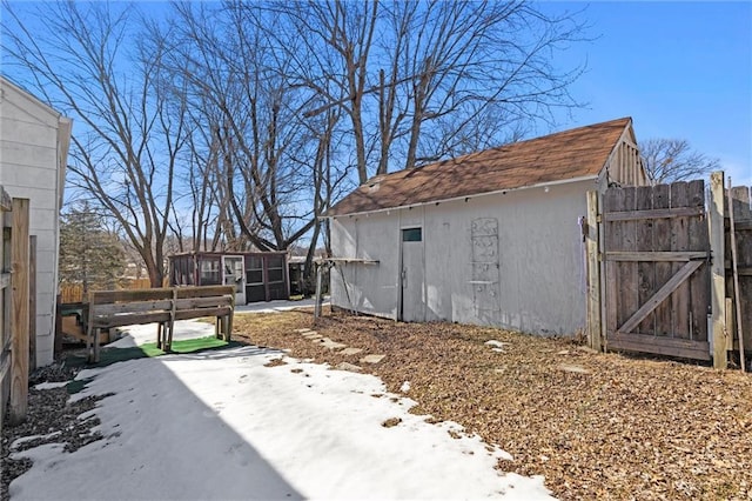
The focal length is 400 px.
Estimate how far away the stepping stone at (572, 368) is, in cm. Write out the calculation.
Opposite edges: (558, 366), (590, 371)
True span ≈ 39.1 cm
Span in pixels = √((590 − 558)² + (371 − 366)²) = 32 px
Distance from the camera = focal length × true span ÷ span in pixels = 400 × 39.1 ÷ 32 = 488.8 cm
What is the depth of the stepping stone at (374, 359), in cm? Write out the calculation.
Opposite edges: (359, 361), (386, 355)
True span ≈ 39.9 cm
Span in pixels = √((386 − 359)² + (361 − 355)²) = 28 px
Distance from the camera = focal length × true span ÷ span in pixels = 400 × 39.9 ÷ 28 = 570.0 cm
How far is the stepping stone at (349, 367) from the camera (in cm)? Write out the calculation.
Opposite edges: (337, 365), (362, 369)
True span ≈ 33.3 cm
Span in pixels = √((362 − 337)² + (369 − 365)²) = 25 px
Distance from the camera = focal length × true span ÷ span in pixels = 400 × 33.3 ÷ 25 = 532.8 cm
